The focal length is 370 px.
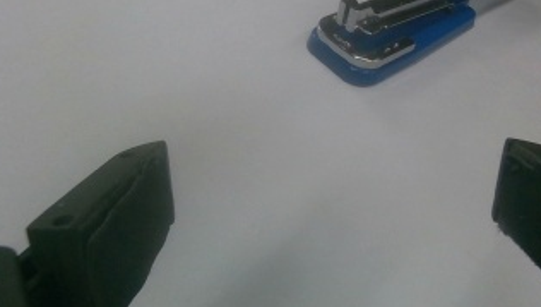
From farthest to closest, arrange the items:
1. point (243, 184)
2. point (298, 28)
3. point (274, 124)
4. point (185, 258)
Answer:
point (298, 28)
point (274, 124)
point (243, 184)
point (185, 258)

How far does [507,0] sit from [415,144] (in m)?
0.206

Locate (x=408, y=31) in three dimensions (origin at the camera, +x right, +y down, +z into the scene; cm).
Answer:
(9.1, -8.1, 23.7)

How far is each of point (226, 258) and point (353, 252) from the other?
0.054 metres

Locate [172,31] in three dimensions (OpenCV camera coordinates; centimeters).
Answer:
(-6.6, -8.2, 25.2)

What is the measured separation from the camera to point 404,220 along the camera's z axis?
17.1cm

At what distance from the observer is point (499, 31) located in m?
0.270

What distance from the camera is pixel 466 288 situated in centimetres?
15.3

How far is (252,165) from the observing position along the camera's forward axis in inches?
7.39

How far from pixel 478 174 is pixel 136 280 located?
177mm

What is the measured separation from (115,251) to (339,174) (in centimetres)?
13.3

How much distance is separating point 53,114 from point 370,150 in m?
0.169

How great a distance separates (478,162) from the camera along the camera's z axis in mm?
193

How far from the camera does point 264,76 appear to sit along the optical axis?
22.8cm

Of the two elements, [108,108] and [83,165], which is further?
[108,108]

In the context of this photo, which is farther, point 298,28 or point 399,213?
point 298,28

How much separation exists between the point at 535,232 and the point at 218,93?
0.571ft

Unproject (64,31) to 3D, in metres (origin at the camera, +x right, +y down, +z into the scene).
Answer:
(-0.134, -0.080, 0.247)

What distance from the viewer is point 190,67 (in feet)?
0.754

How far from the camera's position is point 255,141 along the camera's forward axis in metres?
0.197

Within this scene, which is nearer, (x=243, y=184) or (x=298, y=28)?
(x=243, y=184)

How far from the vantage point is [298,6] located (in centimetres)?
27.9

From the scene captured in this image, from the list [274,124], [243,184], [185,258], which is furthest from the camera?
[274,124]
